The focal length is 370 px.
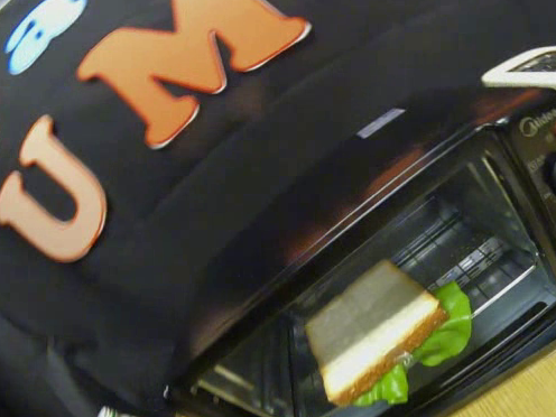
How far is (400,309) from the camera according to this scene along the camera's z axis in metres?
0.21

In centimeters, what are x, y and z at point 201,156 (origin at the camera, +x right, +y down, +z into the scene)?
(-14.1, -11.1, 65.4)

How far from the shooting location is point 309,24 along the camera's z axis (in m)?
0.58

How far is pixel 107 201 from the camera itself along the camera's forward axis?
0.69m

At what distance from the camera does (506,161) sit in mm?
169

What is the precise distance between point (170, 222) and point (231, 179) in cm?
15.2

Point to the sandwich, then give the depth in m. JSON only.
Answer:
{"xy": [373, 329], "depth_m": 0.216}

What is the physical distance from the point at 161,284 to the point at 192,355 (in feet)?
1.89

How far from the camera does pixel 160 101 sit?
0.62 meters

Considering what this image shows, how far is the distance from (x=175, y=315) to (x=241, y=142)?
440 mm

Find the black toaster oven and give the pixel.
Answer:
(425,252)

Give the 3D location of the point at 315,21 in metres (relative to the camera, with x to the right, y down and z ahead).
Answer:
(0.035, -0.386, 0.575)

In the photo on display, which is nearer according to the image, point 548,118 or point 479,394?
point 548,118

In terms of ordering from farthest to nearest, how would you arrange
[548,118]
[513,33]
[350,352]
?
[513,33] > [350,352] > [548,118]

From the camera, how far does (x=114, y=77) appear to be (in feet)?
2.00

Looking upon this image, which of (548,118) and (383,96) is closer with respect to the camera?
(548,118)

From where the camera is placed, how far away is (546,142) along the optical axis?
0.16 m

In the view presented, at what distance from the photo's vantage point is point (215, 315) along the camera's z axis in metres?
0.22

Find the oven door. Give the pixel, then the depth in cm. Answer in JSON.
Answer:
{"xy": [459, 376], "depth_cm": 20.8}

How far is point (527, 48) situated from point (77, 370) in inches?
54.10
